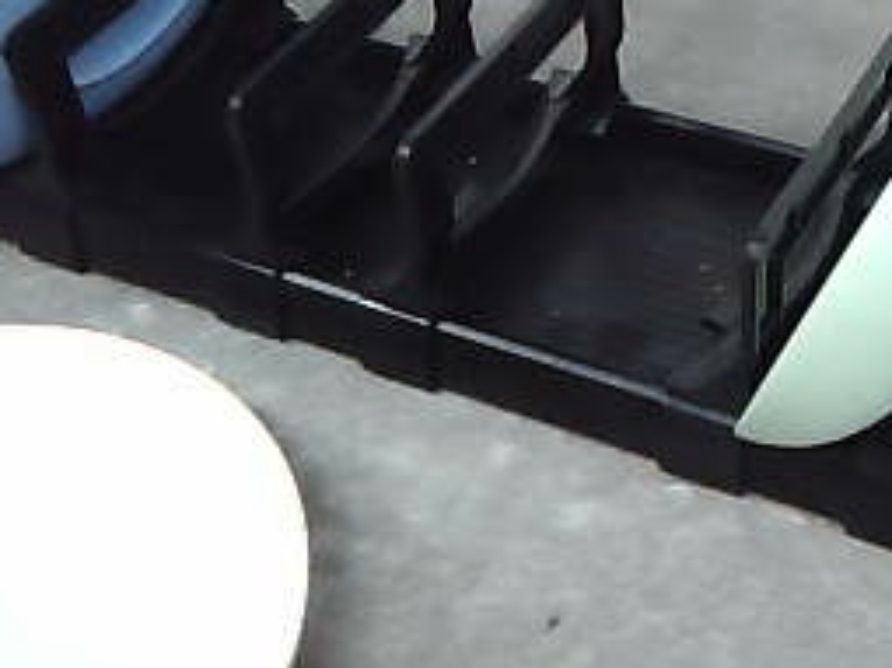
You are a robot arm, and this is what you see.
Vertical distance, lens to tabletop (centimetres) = 30.3
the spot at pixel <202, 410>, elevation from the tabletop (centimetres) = 2.1
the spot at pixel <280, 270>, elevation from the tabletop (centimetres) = 2.2
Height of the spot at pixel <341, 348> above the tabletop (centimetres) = 0.0
